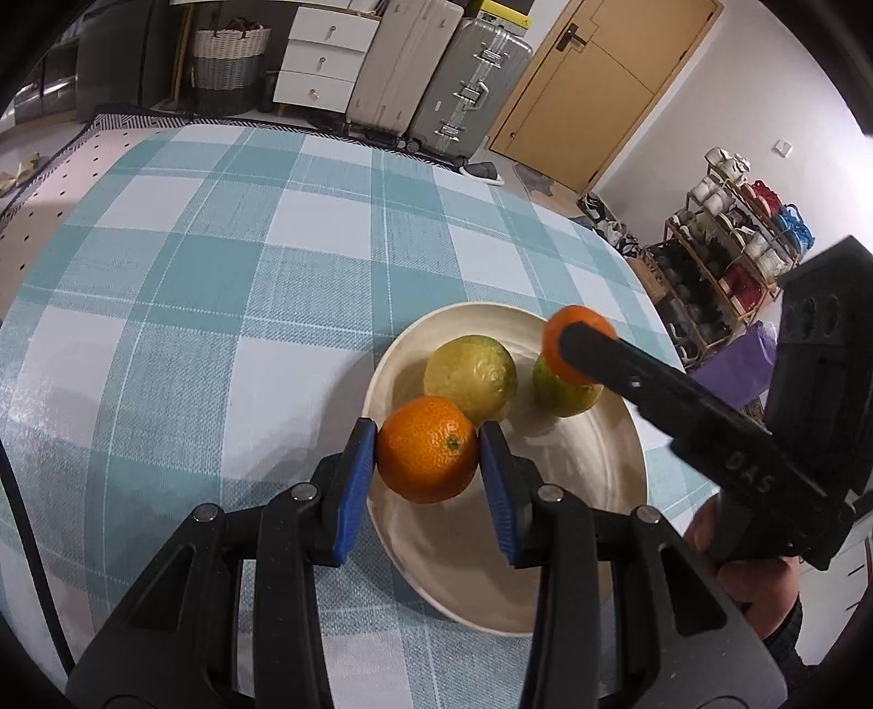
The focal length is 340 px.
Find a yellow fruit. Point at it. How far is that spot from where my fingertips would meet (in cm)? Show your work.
Where the fingertips would meet: at (427, 429), depth ≈ 13.1 cm
Yellow fruit: at (471, 370), depth ≈ 17.1 cm
Ahead = object depth - fingertip depth = 17.1 - 13.1 = 4.0 cm
Right of the fingertips ≈ 2.2 cm
Down from the fingertips ≈ -2.0 cm
Total distance = √(ahead² + right² + down²) = √(4.0² + 2.2² + (-2.0)²) = 5.0 cm
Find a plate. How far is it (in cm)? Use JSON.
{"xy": [443, 550], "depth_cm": 15.7}
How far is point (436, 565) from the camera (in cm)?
14.9
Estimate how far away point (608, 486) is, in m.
0.219
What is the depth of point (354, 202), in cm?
29.9
